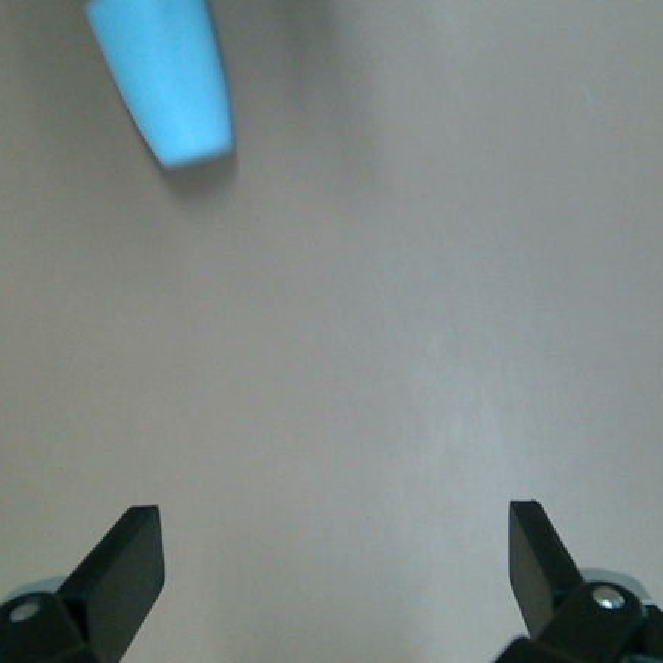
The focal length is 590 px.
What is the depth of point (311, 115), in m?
0.452
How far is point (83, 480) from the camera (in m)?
0.500
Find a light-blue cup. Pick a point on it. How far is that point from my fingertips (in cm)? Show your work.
Where the fingertips would meet: pixel (336, 513), depth ≈ 16.4 cm
Light-blue cup: pixel (152, 26), depth ≈ 37.5 cm
Forward = object depth - fingertip depth = 37.5 - 16.4 = 21.1 cm
Right of the fingertips ≈ -13.2 cm
Down from the fingertips ≈ -23.3 cm
Straight-line distance = √(forward² + right² + down²) = √(21.1² + (-13.2)² + (-23.3)²) = 34.1 cm
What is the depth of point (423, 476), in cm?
49.3
